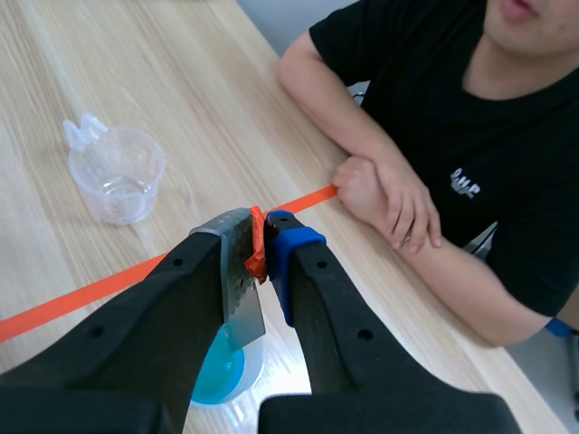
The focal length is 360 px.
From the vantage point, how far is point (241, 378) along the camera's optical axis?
360mm

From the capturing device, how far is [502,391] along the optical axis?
0.505 m

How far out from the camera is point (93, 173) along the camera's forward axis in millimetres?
417

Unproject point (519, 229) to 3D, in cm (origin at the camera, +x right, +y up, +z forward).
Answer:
(32.3, -2.0, 50.4)

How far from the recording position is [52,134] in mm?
453

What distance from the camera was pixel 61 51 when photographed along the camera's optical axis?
523 millimetres

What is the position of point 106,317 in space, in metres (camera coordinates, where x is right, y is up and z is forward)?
(-0.036, -0.020, 0.067)

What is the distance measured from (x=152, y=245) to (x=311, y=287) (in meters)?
0.390

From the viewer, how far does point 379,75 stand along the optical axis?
22.97 inches

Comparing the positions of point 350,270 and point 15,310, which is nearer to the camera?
point 15,310

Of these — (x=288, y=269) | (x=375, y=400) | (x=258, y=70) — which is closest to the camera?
(x=375, y=400)

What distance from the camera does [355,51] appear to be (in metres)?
0.572

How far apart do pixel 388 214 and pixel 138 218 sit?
0.344 meters

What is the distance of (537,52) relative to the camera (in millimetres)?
405

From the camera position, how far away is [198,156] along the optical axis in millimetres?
519

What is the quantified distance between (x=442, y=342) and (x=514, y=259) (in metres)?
0.157

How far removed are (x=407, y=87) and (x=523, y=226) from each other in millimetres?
272

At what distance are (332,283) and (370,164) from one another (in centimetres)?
49.3

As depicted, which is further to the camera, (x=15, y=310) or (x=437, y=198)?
(x=437, y=198)

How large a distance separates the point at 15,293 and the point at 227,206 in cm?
25.4

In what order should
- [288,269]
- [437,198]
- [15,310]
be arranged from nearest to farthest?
[288,269] → [15,310] → [437,198]

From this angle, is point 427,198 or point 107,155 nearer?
point 107,155

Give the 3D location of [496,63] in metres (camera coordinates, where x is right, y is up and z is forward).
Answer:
(0.268, 0.202, 0.465)
